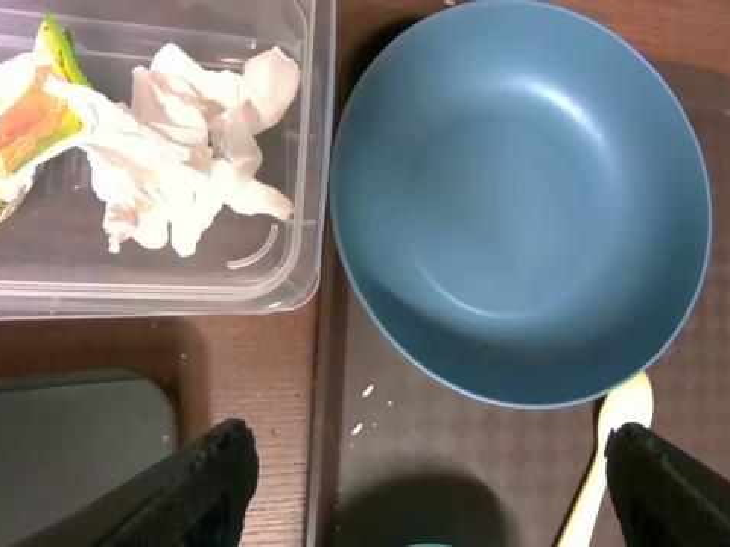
Find the offset of the brown tray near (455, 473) from the fingertip point, expressed in the gripper frame. In cm, please. right 1.3; down 14.2; forward 12.2
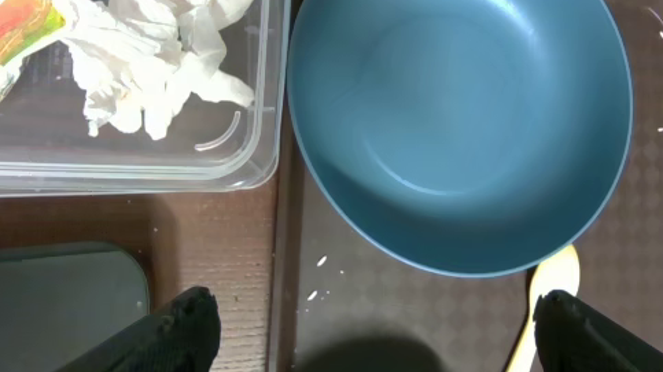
Find the offset of the brown tray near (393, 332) from the fingertip point, expressed in the gripper frame. In cm, please. right 1.0; down 13.9; forward 12.1
